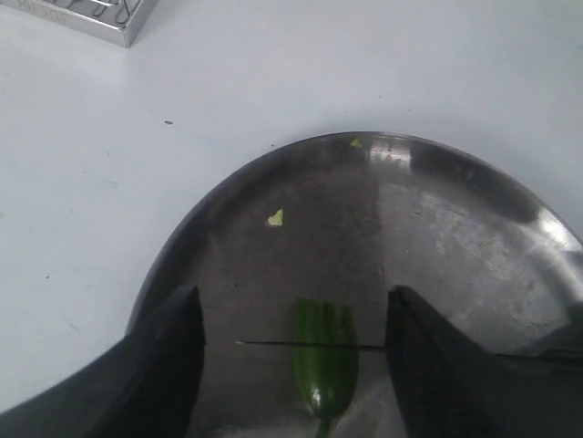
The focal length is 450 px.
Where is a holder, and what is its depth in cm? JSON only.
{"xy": [91, 14], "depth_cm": 28.0}
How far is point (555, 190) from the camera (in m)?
0.292
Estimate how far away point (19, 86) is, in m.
0.268
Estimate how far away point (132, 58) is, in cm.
28.6
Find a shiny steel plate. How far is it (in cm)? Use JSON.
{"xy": [446, 210], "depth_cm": 26.9}
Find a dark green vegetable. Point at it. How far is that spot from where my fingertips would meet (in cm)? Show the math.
Where the fingertips would meet: pixel (296, 318), depth ≈ 12.0 cm
Dark green vegetable: pixel (325, 360), depth ≈ 20.2 cm
Ahead = object depth − fingertip depth = 20.2 − 12.0 = 8.2 cm
Right of the fingertips ≈ 1.4 cm
Down from the fingertips ≈ 4.1 cm
Total distance = √(ahead² + right² + down²) = √(8.2² + 1.4² + 4.1²) = 9.3 cm
